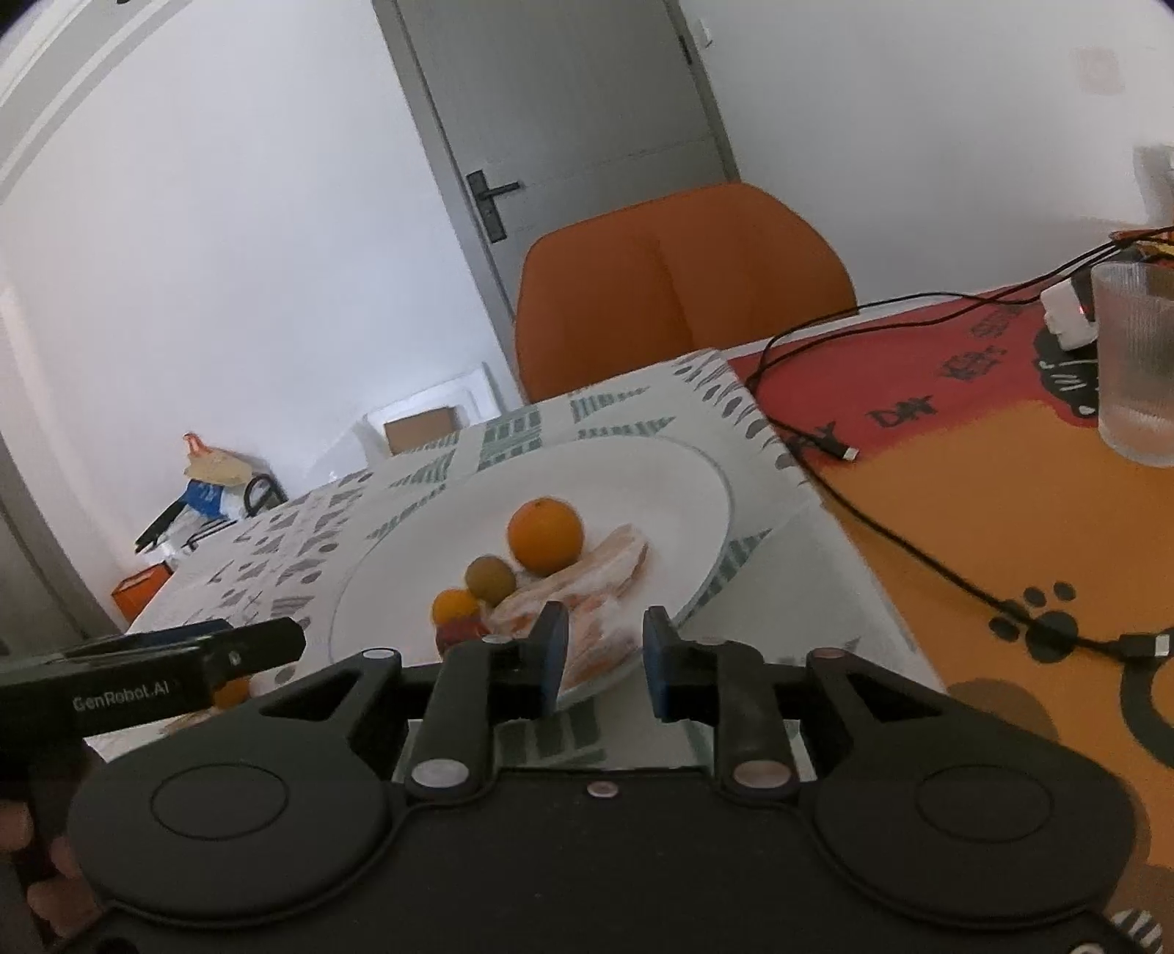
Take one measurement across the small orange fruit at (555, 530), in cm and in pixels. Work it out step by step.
Real size ≈ 3.9 cm
Endpoints: (511, 551), (580, 520)
Apparent size = sqrt((580 - 511)^2 + (551 - 520)^2) = 76 px
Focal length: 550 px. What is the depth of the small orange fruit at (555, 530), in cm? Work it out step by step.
Depth = focal length * real size / apparent size = 550 * 3.9 / 76 = 28.2 cm
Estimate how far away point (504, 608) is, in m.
0.247
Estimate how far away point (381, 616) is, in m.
0.265
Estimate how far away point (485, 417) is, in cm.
176.4
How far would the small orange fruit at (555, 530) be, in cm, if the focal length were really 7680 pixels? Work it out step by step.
Depth = focal length * real size / apparent size = 7680 * 3.9 / 76 = 394.1 cm
